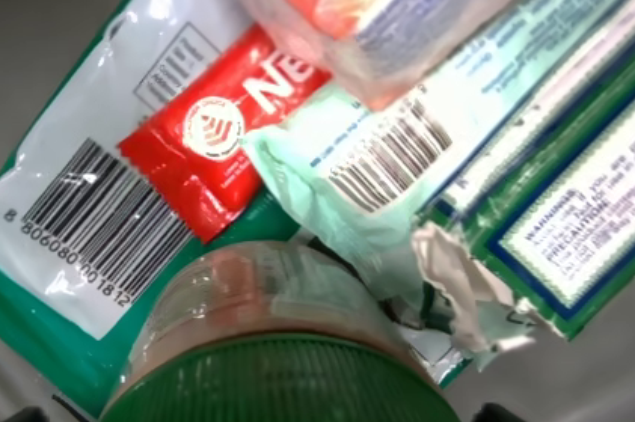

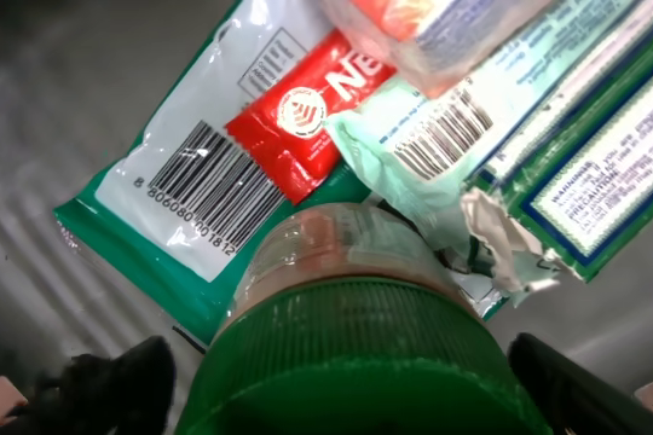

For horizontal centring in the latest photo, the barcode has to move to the right.
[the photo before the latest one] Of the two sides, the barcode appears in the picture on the left.
